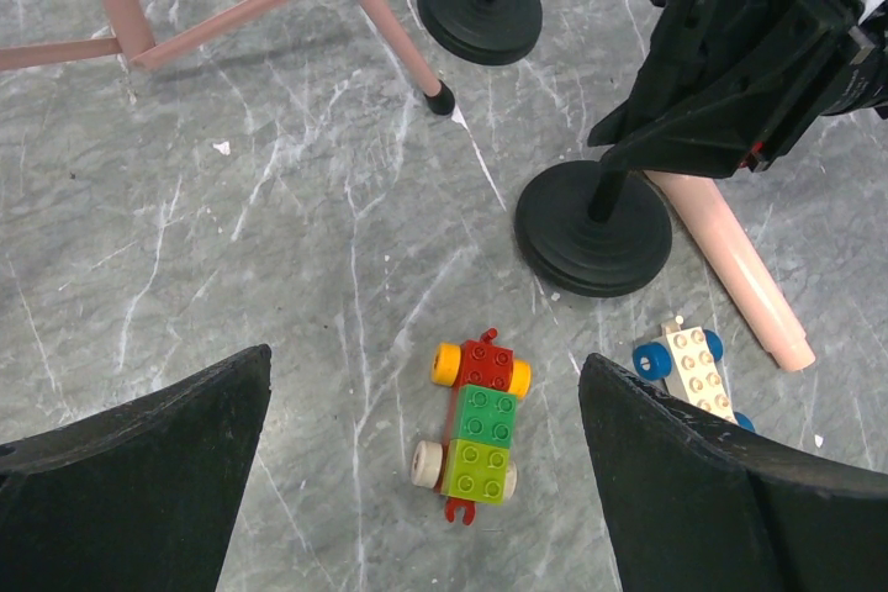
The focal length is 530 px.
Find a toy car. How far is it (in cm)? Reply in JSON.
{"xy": [463, 465], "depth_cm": 29.9}
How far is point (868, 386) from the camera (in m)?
0.449
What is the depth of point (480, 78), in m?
0.440
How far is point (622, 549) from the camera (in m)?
0.115
